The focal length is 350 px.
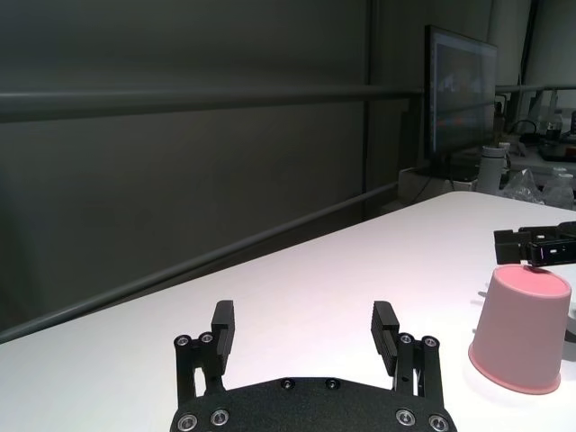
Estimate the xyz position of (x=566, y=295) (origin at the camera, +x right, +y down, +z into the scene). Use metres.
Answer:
(0.200, 0.057, 0.248)

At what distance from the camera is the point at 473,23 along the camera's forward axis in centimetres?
203.4

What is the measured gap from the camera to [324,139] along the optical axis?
1.299 meters

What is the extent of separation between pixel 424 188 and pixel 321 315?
98.7cm

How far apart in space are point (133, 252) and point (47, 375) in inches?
23.03

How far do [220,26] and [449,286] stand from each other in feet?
2.788

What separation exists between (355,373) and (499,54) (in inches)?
114.30

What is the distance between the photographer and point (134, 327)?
364mm

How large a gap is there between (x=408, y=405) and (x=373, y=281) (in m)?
0.354

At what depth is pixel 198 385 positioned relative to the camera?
28.8cm

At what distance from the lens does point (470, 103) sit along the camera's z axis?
121.2 cm

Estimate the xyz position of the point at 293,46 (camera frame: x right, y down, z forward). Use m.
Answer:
(0.027, -0.535, 1.110)

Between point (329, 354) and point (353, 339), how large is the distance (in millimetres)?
31

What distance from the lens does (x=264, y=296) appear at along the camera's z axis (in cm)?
41.6

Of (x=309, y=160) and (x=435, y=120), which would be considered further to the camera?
(x=309, y=160)

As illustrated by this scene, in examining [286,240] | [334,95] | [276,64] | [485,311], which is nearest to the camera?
[485,311]

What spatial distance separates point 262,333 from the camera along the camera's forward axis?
1.151 ft

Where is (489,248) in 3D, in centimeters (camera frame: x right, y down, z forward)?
(30.2, 5.0, 51.9)

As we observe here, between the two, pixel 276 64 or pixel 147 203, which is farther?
pixel 276 64

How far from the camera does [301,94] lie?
857 millimetres

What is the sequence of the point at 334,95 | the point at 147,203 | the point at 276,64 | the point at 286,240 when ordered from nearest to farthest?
the point at 147,203 → the point at 334,95 → the point at 276,64 → the point at 286,240

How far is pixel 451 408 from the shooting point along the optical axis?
0.850 feet

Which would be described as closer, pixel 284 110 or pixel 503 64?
pixel 284 110
